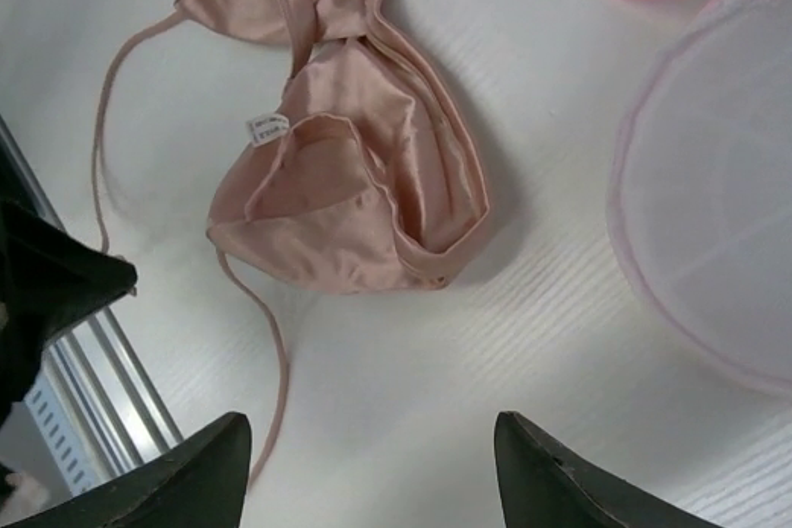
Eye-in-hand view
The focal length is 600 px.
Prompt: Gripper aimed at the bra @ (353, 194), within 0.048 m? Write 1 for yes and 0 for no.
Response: 0

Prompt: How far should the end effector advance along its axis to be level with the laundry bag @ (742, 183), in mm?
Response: 113 mm.

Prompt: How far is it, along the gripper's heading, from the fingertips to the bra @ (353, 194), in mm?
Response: 178 mm.

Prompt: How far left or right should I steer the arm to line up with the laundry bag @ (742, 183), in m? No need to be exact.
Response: 0.14 m to the right.

